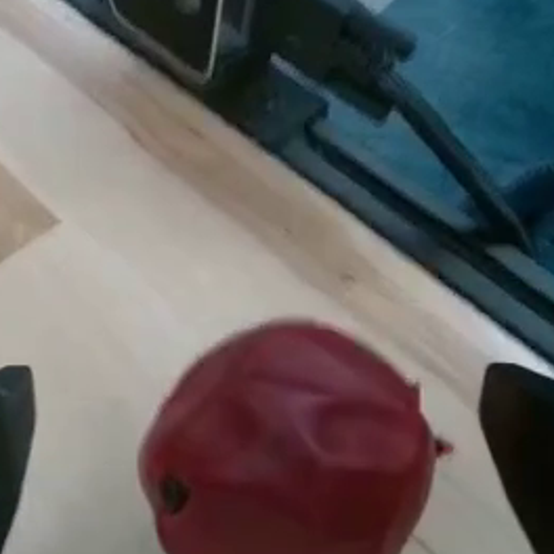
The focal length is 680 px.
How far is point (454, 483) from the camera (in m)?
0.135
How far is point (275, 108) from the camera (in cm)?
18.5
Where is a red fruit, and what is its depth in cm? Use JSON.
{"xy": [290, 469], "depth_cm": 9.5}
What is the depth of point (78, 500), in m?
0.132
